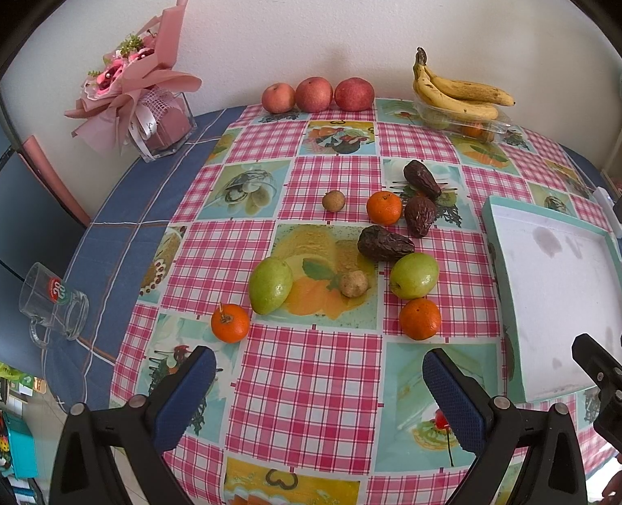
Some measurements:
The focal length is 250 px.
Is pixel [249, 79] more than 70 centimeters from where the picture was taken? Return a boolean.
false
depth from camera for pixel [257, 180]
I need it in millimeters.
Looking through the camera, pixel [257, 180] is about 339 millimeters away.
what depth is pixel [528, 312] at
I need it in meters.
From the lens, pixel [528, 312] is about 0.182 meters away.
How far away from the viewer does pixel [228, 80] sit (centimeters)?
The distance between the lens and pixel [228, 80] is 47.8 centimeters.
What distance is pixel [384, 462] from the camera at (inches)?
Pixel [384, 462] lies at roughly 5.4 inches from the camera.
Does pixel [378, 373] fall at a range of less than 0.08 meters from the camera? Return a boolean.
false
